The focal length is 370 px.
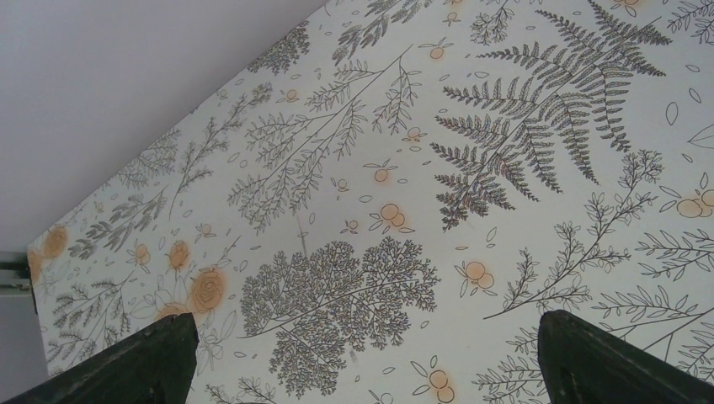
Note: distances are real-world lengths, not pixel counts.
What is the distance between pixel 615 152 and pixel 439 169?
9.1 centimetres

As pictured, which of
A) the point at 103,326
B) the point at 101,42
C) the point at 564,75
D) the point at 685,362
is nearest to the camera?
the point at 685,362

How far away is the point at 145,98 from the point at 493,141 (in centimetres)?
26.0

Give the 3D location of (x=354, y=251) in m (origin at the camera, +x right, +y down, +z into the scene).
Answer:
(-0.003, 0.031, 0.225)

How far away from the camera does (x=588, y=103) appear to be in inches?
7.82

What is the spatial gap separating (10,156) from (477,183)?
1.094ft

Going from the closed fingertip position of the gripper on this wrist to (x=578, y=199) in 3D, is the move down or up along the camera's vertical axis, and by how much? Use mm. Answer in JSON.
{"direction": "up", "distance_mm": 35}

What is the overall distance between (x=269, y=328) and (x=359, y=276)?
69 millimetres

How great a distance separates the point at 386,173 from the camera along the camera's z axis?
0.753 feet

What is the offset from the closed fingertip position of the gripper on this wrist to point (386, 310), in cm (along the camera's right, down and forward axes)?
(1.5, 2.9, 11.6)

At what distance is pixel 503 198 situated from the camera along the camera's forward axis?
7.99 inches

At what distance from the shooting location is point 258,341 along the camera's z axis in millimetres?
233

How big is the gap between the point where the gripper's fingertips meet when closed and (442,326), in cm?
11.8

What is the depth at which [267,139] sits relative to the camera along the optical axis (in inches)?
10.48

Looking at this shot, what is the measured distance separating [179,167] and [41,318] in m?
0.177

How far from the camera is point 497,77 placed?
219 millimetres

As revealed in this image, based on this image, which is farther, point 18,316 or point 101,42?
point 18,316

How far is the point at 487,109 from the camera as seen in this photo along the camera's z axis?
0.217 meters

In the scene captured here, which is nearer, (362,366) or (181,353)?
(181,353)

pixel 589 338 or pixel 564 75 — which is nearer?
pixel 589 338

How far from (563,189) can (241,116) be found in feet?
0.739

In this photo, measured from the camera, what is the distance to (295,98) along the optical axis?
266 millimetres

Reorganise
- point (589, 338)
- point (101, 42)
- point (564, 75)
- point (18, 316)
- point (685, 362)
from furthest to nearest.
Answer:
1. point (18, 316)
2. point (101, 42)
3. point (564, 75)
4. point (685, 362)
5. point (589, 338)

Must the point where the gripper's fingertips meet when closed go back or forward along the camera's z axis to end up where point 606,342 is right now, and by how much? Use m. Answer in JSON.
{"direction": "back", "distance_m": 0.025}

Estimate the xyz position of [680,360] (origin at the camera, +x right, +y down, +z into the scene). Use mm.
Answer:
(145, 72, 163)

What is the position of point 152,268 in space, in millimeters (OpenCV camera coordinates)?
(-157, 51, 276)

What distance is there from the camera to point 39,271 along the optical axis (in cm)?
31.6
